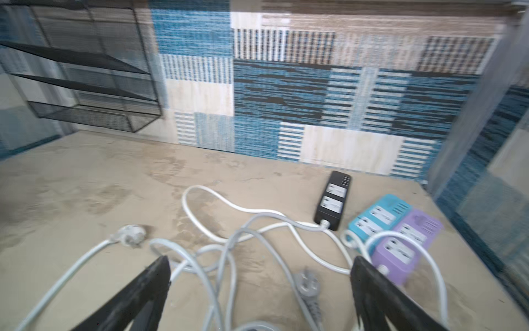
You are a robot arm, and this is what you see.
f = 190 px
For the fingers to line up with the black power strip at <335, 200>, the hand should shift 148 millimeters to the right.
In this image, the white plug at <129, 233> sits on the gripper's left.
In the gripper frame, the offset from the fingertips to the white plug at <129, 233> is 218 millimeters to the left, 144 millimeters down and 161 millimeters forward.
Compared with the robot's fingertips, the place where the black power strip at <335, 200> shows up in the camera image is higher.
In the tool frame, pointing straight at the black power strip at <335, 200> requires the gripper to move down.
